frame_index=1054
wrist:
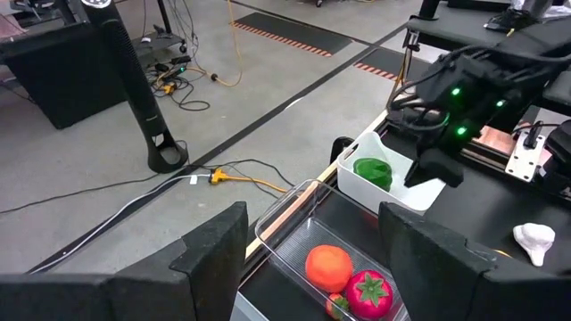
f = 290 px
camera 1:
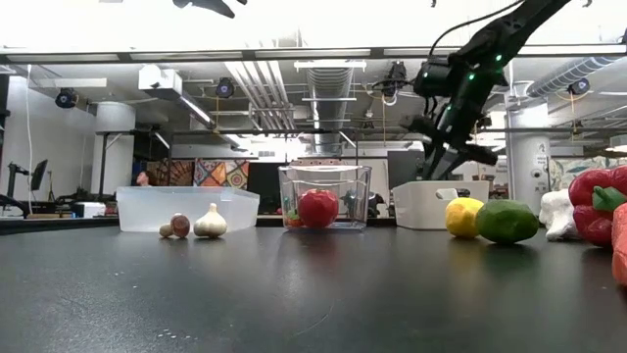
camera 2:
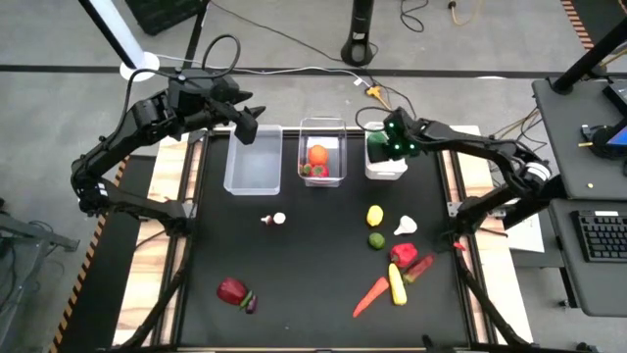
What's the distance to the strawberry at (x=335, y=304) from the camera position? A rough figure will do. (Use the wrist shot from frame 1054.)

About 435mm.

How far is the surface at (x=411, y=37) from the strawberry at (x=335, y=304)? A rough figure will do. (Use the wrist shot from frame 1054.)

About 947mm.

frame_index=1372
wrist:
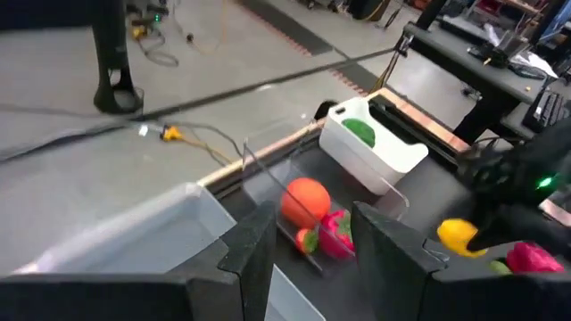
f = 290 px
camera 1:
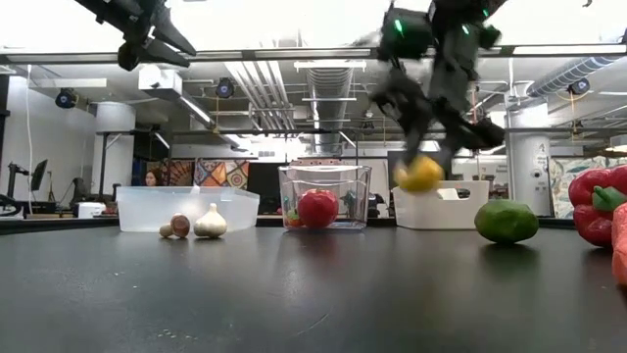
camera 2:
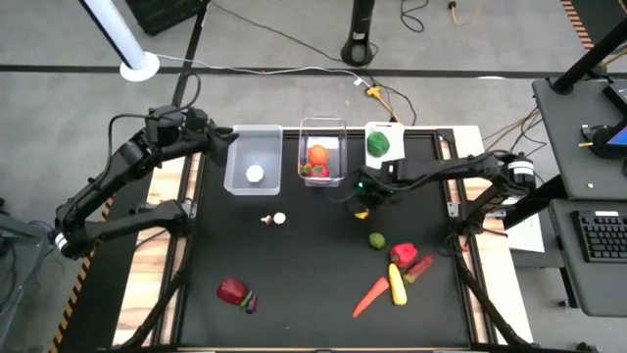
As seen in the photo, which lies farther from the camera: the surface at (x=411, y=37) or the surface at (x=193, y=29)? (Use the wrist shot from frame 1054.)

The surface at (x=193, y=29).

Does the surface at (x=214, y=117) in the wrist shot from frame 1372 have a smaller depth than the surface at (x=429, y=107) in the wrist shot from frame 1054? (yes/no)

No.

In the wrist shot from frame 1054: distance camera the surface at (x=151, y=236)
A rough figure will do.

About 1529mm.

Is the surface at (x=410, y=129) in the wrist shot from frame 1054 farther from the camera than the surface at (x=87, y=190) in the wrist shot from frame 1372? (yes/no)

No.

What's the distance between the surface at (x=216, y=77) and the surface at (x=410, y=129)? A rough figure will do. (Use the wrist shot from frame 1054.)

About 2520mm.

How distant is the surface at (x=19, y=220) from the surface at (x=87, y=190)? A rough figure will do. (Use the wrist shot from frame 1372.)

About 252mm.

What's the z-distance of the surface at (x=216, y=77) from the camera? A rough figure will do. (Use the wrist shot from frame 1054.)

About 2709mm.

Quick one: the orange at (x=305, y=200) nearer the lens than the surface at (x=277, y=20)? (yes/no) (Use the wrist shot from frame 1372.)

Yes.

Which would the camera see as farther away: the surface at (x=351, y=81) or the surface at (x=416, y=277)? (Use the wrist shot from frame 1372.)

The surface at (x=351, y=81).

